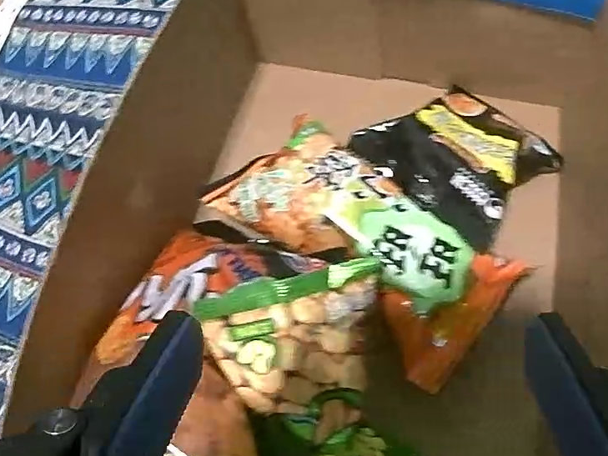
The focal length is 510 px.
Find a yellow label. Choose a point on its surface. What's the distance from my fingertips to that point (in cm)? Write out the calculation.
Where the fingertips would meet: at (359, 314), depth ≈ 13.1 cm
Yellow label: at (486, 151), depth ≈ 26.1 cm
Forward = object depth − fingertip depth = 26.1 − 13.1 = 13.0 cm
Right of the fingertips ≈ 6.6 cm
Down from the fingertips ≈ -5.0 cm
Straight-line distance = √(forward² + right² + down²) = √(13.0² + 6.6² + (-5.0)²) = 15.4 cm
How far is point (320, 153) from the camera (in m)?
0.26
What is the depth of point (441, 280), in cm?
22.9
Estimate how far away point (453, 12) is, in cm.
27.8
